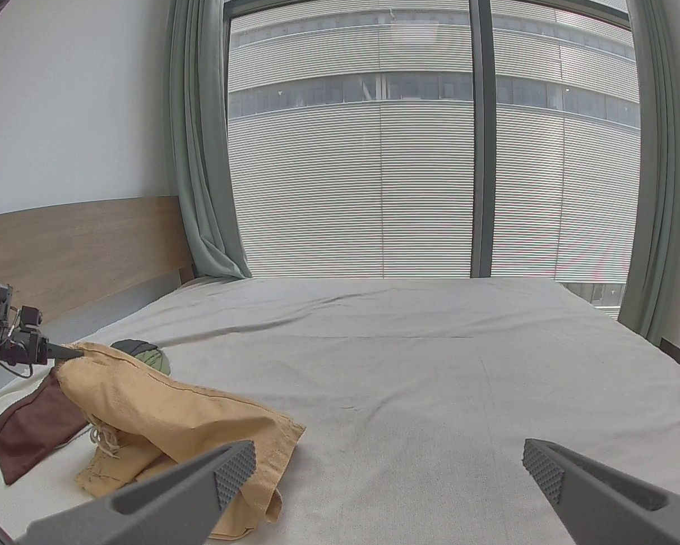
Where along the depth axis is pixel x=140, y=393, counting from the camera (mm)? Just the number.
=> 389
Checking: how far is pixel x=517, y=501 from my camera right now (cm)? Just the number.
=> 25.6
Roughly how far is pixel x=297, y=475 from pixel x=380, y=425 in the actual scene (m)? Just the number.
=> 0.161
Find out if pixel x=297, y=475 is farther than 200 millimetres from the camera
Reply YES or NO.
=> YES.
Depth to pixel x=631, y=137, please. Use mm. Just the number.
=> 1027
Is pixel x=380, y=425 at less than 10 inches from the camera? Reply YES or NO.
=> NO.
